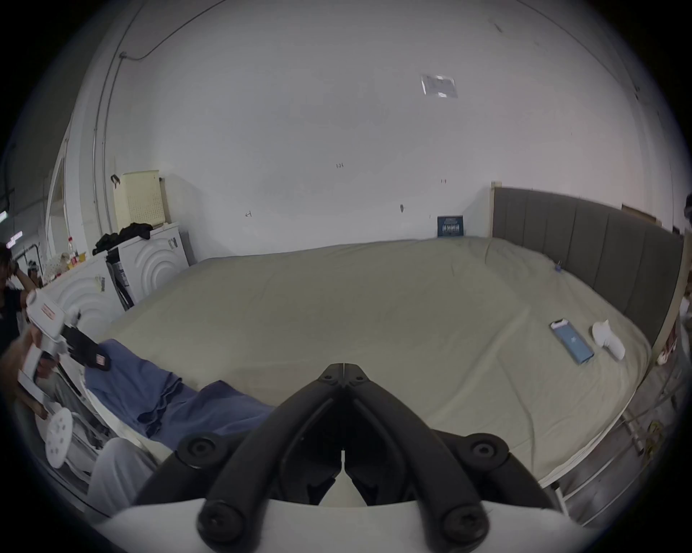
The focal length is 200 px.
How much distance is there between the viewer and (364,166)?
1.061m

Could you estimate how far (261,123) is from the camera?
3.203ft

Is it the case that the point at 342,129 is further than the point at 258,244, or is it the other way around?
the point at 258,244

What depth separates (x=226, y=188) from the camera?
1157 millimetres

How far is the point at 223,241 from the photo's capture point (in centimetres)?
130.9

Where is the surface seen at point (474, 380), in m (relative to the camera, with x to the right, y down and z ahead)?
(0.221, 0.178, 0.277)

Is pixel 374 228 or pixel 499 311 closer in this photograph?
pixel 499 311

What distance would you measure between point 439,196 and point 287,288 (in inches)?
39.45

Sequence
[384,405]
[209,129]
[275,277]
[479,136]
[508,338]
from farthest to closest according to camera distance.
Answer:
[209,129], [479,136], [275,277], [508,338], [384,405]

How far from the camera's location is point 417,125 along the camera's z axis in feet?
3.043

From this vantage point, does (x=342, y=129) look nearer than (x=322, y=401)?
No

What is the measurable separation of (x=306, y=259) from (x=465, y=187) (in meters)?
1.033

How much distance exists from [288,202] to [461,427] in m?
1.287

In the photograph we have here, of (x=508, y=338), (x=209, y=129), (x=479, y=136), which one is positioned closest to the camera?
(x=508, y=338)

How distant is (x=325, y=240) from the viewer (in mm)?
1249

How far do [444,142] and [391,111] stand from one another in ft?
1.155

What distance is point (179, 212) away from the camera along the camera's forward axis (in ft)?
4.079

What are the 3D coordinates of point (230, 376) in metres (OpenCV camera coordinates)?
(-0.231, 0.199, 0.338)

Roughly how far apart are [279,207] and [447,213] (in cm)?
104.3

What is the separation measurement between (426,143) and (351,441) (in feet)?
4.322

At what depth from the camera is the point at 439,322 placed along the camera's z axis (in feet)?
1.423

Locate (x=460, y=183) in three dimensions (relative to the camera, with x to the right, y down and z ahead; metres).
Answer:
(0.690, -0.567, 1.035)

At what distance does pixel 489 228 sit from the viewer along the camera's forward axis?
3.595ft
